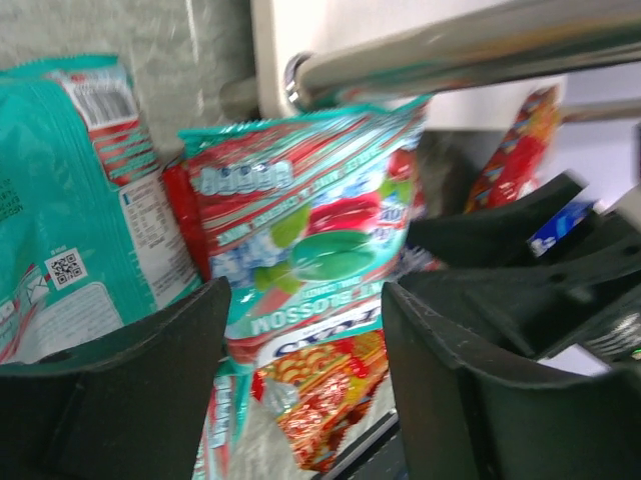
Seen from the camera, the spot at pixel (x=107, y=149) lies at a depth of fifteen centimetres.
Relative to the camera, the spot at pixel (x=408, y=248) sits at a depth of twenty-nine centimetres.
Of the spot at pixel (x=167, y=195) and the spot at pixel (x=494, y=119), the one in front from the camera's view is the spot at pixel (x=167, y=195).
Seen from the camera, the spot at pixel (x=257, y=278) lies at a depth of twenty centimetres.
